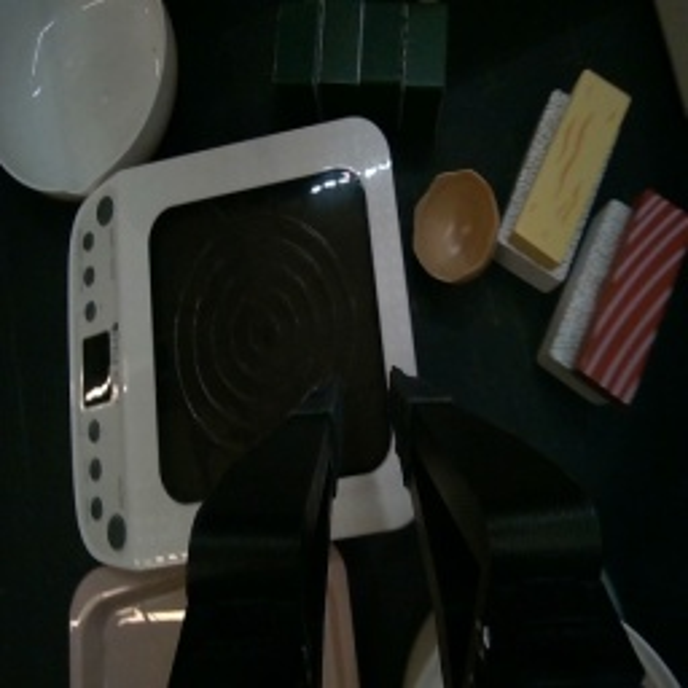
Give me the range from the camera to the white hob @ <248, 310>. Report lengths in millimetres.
Relative to the camera, the white hob @ <248, 310> sits at a depth of 224 mm.
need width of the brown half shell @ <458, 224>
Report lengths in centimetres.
From the image, the width of the brown half shell @ <458, 224> is estimated at 4.4 cm.
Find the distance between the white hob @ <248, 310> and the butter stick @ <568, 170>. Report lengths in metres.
The distance from the white hob @ <248, 310> to the butter stick @ <568, 170> is 0.177 m.
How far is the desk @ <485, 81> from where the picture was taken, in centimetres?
In this image, the depth of the desk @ <485, 81> is roughly 26.5 cm.
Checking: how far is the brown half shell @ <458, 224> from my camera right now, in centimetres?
From the viewpoint of this photo, the brown half shell @ <458, 224> is 23.6 cm away.
